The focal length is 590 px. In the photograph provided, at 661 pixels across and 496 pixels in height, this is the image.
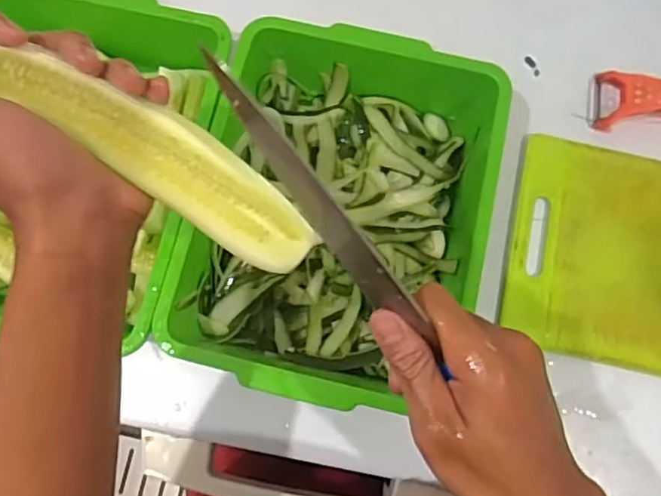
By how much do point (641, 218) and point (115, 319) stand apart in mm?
495

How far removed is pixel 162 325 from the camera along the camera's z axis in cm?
45.4

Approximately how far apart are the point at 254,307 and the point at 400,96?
24.3 cm

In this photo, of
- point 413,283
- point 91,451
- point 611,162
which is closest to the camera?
point 91,451

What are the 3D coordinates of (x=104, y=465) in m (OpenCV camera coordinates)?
(-0.118, 0.112, 0.316)

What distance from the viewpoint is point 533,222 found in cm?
56.8

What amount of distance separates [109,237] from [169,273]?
0.188 meters

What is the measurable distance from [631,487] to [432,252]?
0.264 m

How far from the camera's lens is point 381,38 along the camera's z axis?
516 mm

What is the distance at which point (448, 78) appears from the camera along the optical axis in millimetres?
528

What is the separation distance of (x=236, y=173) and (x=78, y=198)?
0.077m

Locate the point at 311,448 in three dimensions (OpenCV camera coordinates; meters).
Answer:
(-0.017, 0.175, 0.535)

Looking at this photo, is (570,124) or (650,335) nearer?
(650,335)

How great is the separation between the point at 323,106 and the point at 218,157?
296mm

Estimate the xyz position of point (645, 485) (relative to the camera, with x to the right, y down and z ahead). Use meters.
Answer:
(0.274, 0.206, 0.532)

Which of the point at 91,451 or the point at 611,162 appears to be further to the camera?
the point at 611,162

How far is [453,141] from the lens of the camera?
1.840ft

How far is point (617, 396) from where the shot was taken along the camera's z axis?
0.540m

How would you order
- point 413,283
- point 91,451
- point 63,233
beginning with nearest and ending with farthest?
point 63,233, point 91,451, point 413,283

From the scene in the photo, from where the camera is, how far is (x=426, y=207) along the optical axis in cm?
53.5

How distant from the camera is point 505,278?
1.839 feet

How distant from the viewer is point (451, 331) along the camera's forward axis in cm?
28.4
